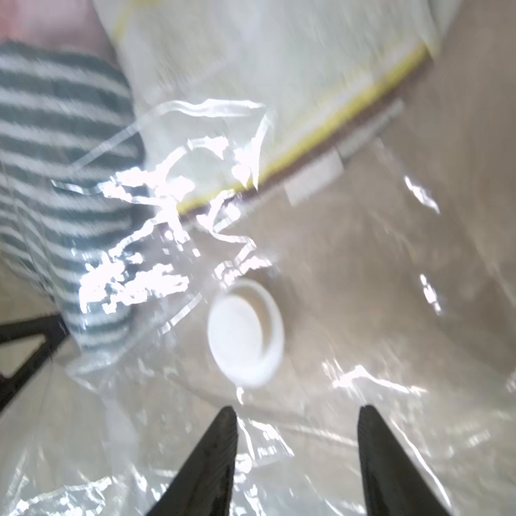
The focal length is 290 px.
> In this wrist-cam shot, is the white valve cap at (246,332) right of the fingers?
No.
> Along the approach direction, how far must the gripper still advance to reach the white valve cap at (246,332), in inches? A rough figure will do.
2in along the approach axis.
